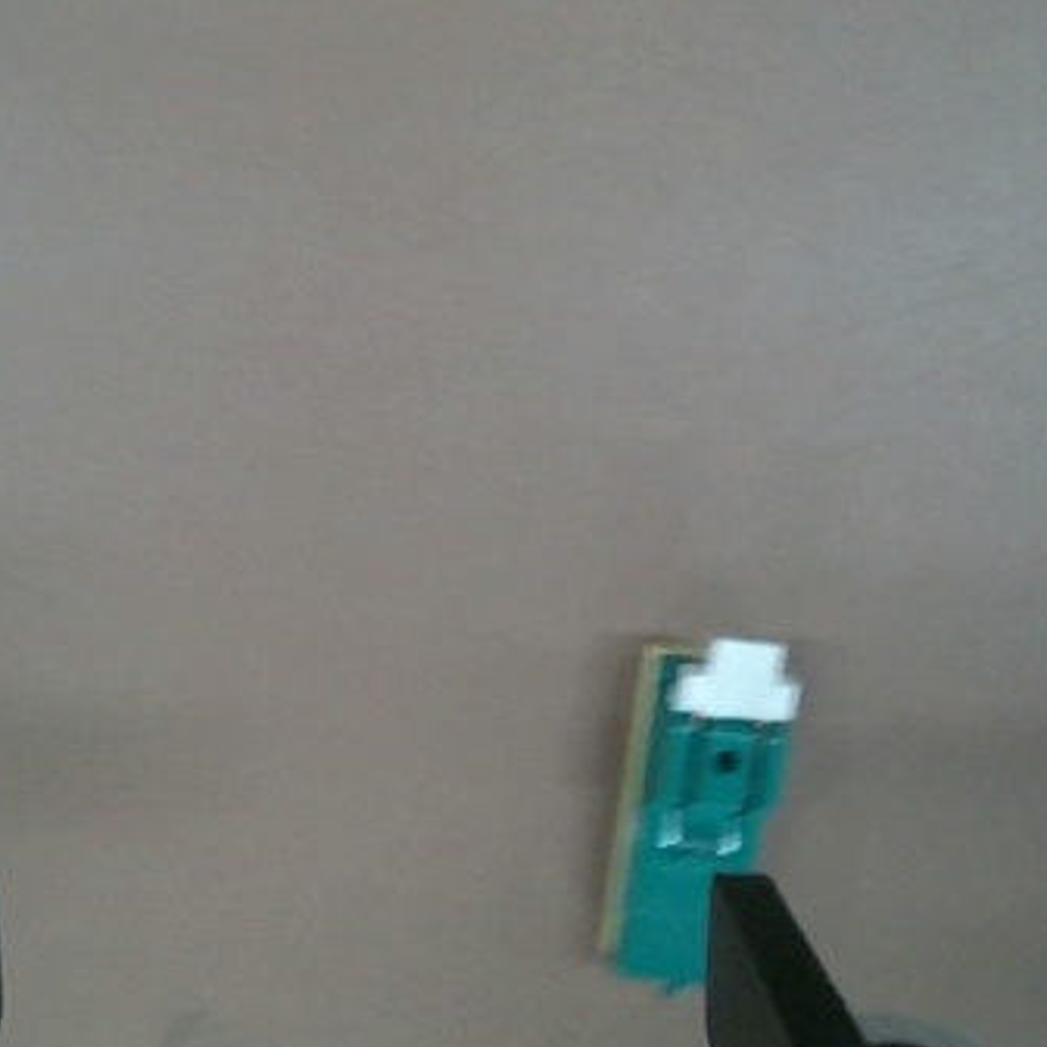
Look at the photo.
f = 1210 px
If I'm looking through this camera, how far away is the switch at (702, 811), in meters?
0.423
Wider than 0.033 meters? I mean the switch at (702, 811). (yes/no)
Yes
